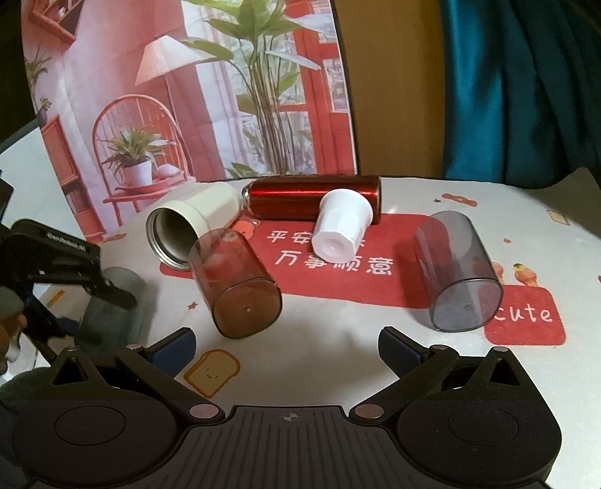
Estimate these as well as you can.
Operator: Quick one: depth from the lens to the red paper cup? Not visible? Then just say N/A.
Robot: N/A
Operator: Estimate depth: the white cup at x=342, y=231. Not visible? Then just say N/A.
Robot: 27.5 cm.
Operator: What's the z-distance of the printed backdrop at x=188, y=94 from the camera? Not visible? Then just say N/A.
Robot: 64.3 cm.
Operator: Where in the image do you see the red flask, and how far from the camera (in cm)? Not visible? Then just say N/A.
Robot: x=312, y=198, 35.6 cm
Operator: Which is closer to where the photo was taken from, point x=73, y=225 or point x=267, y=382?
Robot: Point x=267, y=382.
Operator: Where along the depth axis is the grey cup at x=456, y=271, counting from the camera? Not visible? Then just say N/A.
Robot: 17.8 cm.
